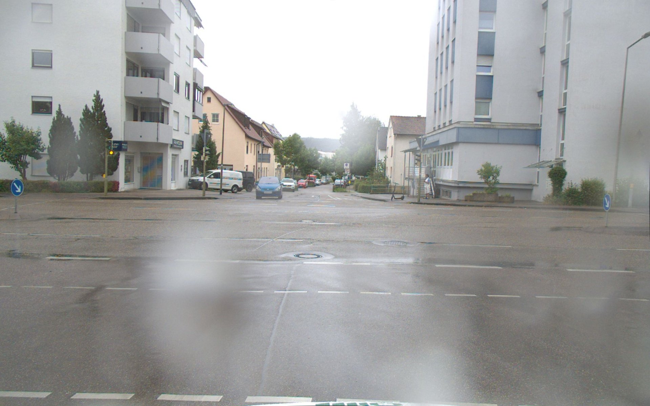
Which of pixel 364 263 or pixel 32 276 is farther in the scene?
pixel 364 263

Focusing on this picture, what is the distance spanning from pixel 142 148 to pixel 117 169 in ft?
19.4

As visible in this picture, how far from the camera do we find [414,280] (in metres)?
10.2

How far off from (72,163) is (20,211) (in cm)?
1236

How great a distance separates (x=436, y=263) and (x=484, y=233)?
6243 mm

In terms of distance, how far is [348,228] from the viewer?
19.0 m

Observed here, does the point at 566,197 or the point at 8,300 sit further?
the point at 566,197

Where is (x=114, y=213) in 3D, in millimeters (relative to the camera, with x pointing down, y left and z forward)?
(554, 8757, 22232)

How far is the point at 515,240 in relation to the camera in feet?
54.3

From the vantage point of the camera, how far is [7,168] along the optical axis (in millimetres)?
34570

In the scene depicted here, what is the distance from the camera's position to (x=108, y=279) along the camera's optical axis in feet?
32.6

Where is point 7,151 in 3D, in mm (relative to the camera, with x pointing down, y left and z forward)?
(-2726, 19020, 32165)

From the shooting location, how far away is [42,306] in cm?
757

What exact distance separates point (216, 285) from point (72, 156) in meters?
25.9

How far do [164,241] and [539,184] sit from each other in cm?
2809

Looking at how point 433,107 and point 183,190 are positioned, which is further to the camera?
point 433,107

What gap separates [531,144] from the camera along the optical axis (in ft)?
122

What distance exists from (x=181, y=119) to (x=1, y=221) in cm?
2481

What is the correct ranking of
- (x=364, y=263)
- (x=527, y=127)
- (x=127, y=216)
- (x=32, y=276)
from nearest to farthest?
(x=32, y=276) → (x=364, y=263) → (x=127, y=216) → (x=527, y=127)

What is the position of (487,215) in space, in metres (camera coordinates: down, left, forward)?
(0.65, -7.08, 24.63)

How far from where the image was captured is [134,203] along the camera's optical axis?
89.7 feet

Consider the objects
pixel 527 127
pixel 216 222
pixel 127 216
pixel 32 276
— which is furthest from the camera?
pixel 527 127

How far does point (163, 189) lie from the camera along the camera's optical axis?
130 feet
